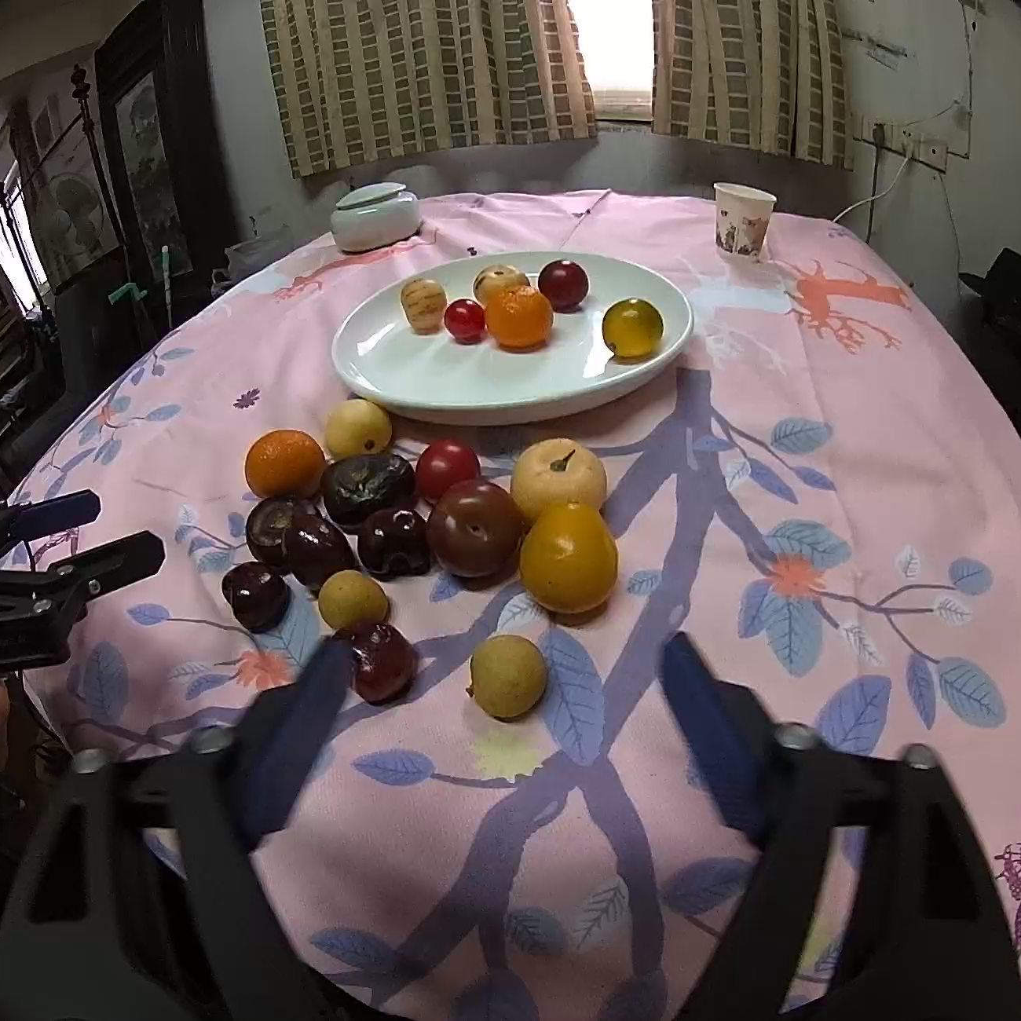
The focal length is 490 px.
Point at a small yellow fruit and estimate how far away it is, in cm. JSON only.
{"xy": [506, 667], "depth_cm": 15.6}
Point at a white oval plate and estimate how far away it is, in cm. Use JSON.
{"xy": [432, 377], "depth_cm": 31.7}
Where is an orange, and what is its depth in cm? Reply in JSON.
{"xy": [283, 462], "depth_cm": 23.2}
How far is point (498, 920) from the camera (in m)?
0.101
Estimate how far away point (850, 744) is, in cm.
12.7
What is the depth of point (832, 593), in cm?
16.9
